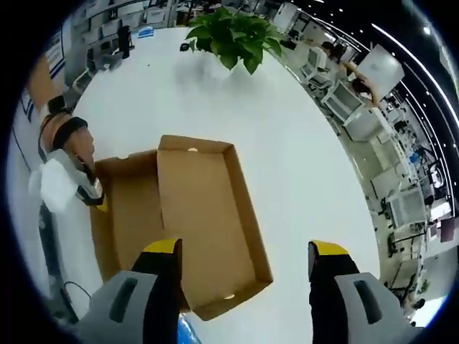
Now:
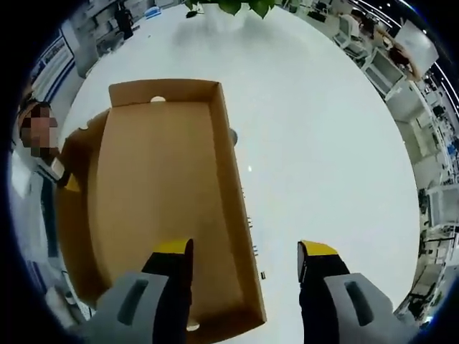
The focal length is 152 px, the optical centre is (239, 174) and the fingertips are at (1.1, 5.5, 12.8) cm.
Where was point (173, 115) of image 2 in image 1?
[202, 161]
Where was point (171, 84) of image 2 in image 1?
[204, 140]
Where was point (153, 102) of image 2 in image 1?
[190, 151]
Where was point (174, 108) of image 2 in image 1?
[202, 156]
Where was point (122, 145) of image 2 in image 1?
[175, 181]
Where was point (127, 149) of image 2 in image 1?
[179, 184]
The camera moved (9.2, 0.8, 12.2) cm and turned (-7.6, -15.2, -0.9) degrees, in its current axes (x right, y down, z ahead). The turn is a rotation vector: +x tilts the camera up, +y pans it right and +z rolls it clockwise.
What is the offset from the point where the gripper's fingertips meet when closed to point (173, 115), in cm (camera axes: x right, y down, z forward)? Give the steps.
In image 1: (202, 161)
Lens distortion: too large to triangulate
Estimated depth ≈ 17.2 cm
Right of the camera ≈ -8.6 cm
Down from the camera ≈ -7.7 cm
From the fingertips = (right, down, depth) - fingertips = (-8.6, -7.7, 17.2) - (1.1, 5.5, 12.8) = (-9.7, -13.2, 4.4) cm
Would the fingertips close on that exact spot? no
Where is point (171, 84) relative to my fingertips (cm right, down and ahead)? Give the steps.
In image 1: (204, 140)
Lens distortion: too large to triangulate
Estimated depth ≈ 14.9 cm
Right of the camera ≈ -8.5 cm
Down from the camera ≈ -11.1 cm
From the fingertips = (right, down, depth) - fingertips = (-8.5, -11.1, 14.9) - (1.1, 5.5, 12.8) = (-9.6, -16.6, 2.1) cm
Would the fingertips close on that exact spot? no
